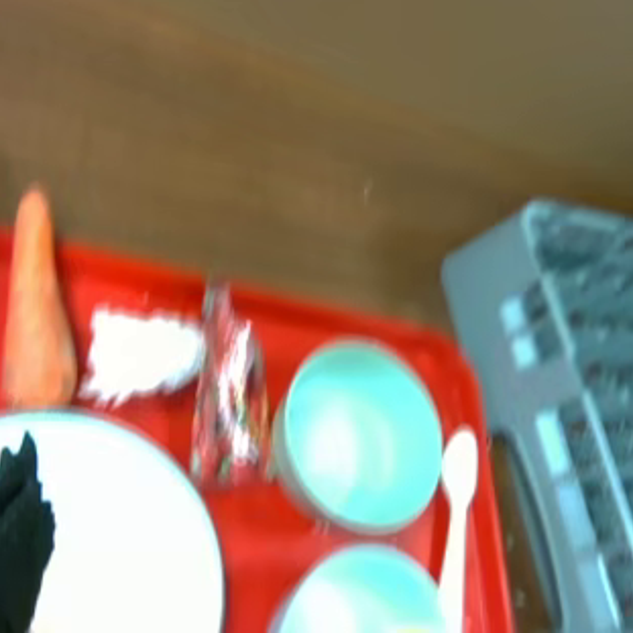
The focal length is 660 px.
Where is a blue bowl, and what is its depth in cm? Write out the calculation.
Location: (357, 426)
Opposite edges: (324, 515), (401, 360)
Apparent size = sqrt((401 - 324)^2 + (515 - 360)^2) = 173 px
Actual size ≈ 11.5 cm
Distance from the camera = focal length * actual size / apparent size = 660 * 11.5 / 173 = 43.9 cm
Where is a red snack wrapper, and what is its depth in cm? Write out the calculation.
Location: (231, 420)
Opposite edges: (228, 290), (228, 485)
Apparent size = 485 - 290 = 195 px
Actual size ≈ 12.8 cm
Distance from the camera = focal length * actual size / apparent size = 660 * 12.8 / 195 = 43.3 cm
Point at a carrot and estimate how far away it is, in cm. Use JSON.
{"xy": [41, 347], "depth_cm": 35.6}
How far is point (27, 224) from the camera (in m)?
0.38
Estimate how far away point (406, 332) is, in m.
0.53
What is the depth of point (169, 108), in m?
0.53
